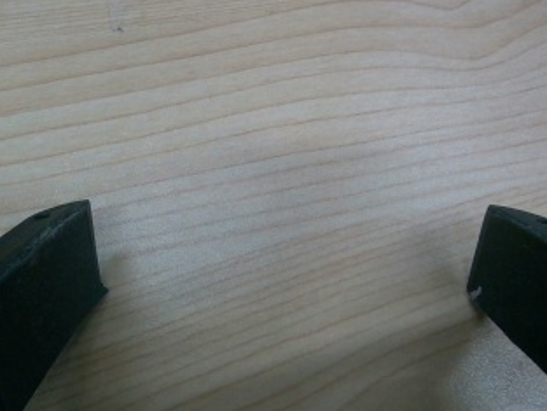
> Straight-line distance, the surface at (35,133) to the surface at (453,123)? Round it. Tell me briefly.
Close to 14 cm.
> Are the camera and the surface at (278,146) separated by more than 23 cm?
Nope
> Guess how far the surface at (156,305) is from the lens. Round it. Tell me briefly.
It's roughly 10 cm from the lens.
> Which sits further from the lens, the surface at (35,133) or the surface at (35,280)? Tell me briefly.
The surface at (35,133), it's more distant.
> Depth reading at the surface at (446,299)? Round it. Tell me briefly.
It's about 11 cm away.
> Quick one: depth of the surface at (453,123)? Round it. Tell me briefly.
I'd estimate 13 cm.
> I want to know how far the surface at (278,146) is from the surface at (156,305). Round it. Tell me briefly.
Around 6 cm.
